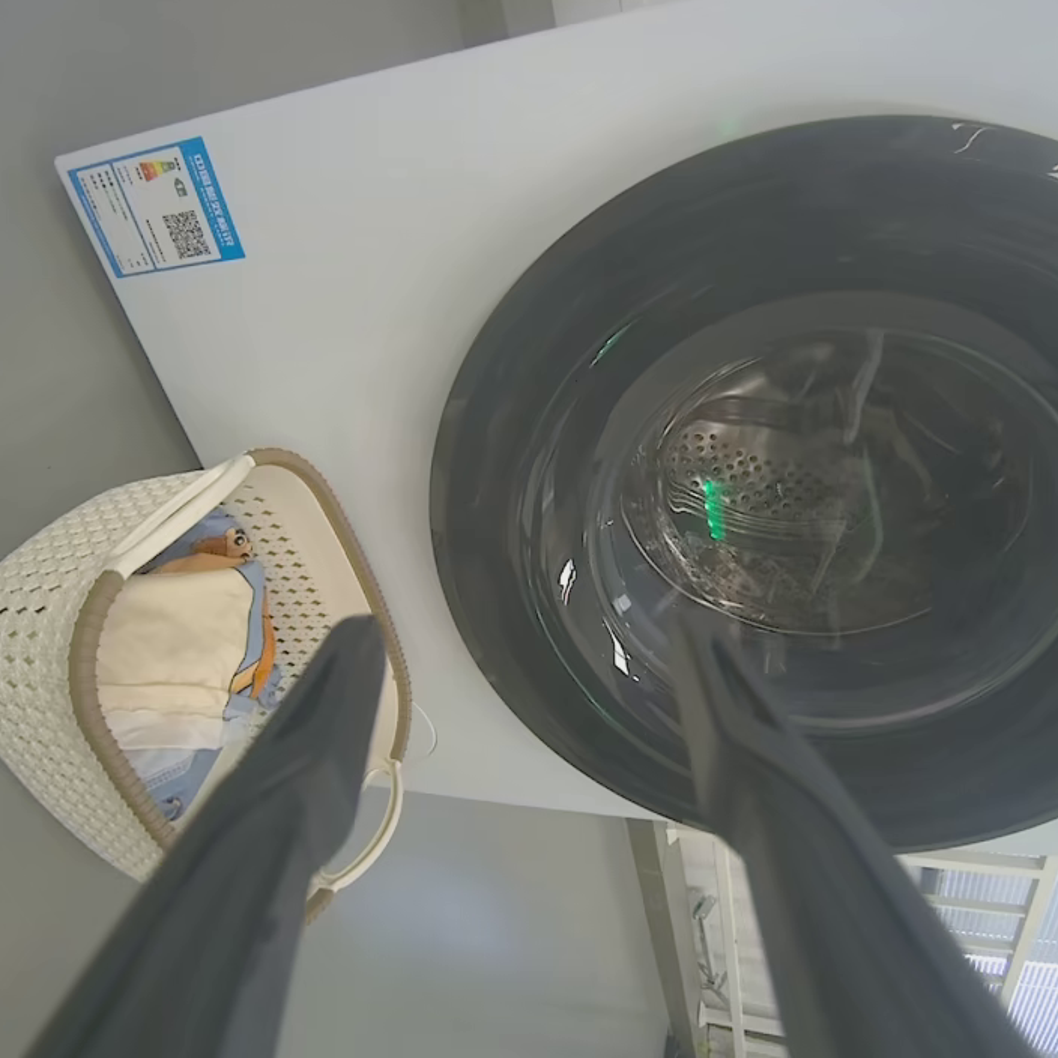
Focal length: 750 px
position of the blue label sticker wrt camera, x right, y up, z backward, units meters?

(-0.226, 0.176, -0.417)

